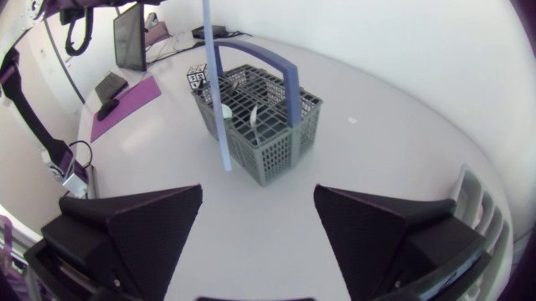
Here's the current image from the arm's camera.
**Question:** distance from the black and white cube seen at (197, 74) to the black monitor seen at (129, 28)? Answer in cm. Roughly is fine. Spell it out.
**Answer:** Sixty-nine centimetres

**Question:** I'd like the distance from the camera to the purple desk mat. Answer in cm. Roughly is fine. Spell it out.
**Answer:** Sixty-six centimetres

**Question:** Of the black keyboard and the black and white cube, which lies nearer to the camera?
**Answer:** The black and white cube

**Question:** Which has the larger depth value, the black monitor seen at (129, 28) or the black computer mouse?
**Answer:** The black monitor

